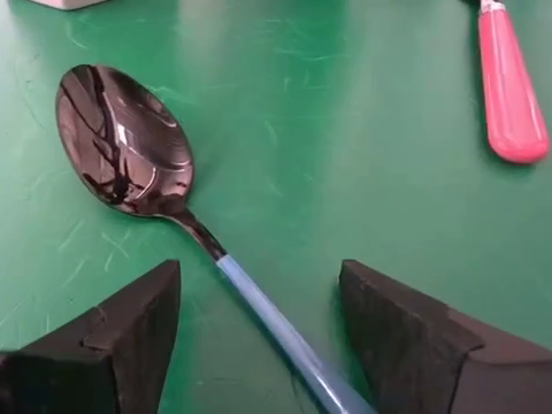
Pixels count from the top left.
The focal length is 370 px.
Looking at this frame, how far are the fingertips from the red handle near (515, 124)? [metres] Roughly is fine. 0.12 m
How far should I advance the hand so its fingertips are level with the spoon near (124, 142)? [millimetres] 35 mm
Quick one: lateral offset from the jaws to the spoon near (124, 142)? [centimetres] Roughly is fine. 5 cm left
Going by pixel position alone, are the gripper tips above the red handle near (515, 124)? no
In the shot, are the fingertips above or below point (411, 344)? above
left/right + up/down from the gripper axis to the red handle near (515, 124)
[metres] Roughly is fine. 0.10 m right; 0.04 m up
